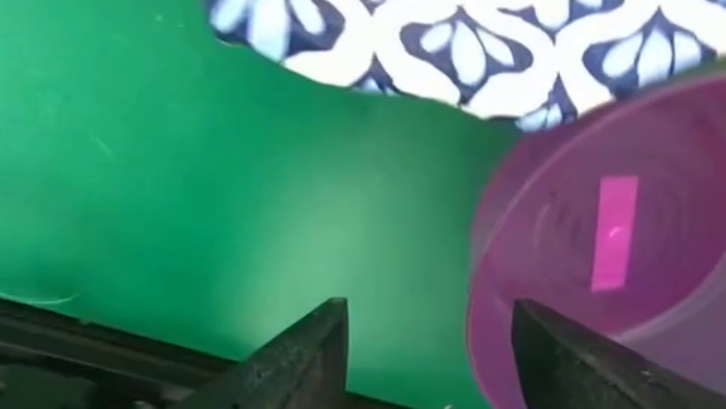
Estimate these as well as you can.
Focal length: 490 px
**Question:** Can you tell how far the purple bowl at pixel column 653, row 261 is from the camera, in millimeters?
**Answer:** ~158 millimeters

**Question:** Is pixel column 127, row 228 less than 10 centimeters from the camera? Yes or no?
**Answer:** no

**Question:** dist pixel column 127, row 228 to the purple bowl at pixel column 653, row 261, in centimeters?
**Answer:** ~17.0 centimeters

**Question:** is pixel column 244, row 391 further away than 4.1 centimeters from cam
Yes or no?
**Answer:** yes

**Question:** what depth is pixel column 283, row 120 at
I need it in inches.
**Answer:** ~5.4 inches

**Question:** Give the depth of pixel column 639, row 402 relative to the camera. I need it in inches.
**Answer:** ~2.3 inches

